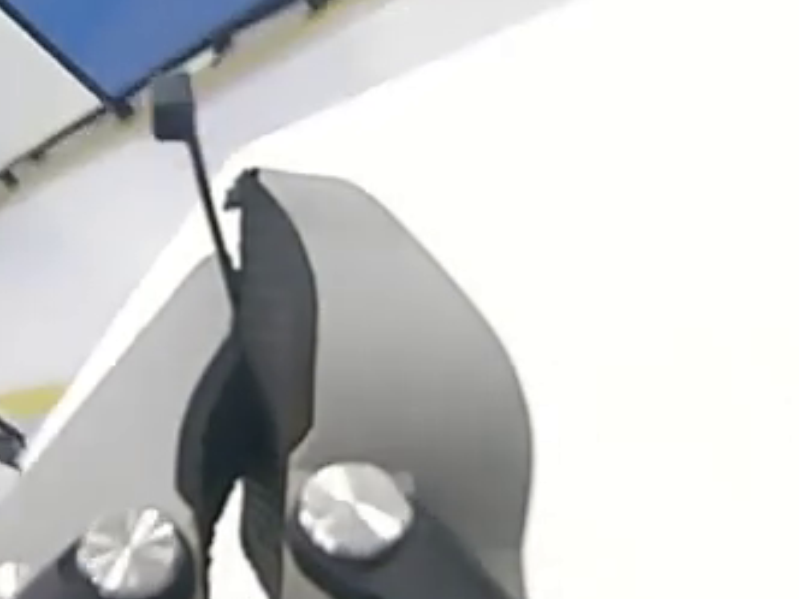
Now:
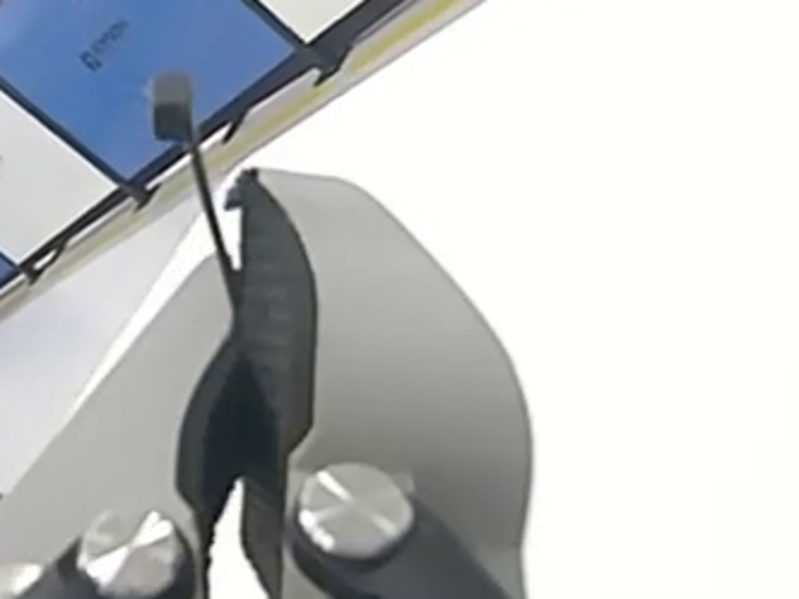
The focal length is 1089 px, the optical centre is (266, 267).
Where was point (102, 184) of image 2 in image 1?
[85, 98]
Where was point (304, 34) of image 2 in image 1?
out of view
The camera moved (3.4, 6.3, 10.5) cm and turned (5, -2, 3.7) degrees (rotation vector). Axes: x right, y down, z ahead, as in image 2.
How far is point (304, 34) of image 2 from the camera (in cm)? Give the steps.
In image 1: out of view, so can't triangulate
Depth ≈ 333.3 cm
